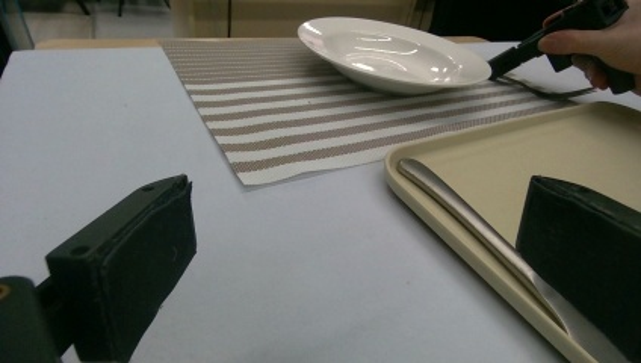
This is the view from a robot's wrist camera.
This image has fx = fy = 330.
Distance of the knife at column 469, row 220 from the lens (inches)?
About 7.5 inches

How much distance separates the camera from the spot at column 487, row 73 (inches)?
About 13.0 inches

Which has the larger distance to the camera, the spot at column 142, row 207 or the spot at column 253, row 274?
The spot at column 253, row 274

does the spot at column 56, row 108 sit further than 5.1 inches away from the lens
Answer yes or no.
Yes

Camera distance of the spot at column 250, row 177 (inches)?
About 8.1 inches

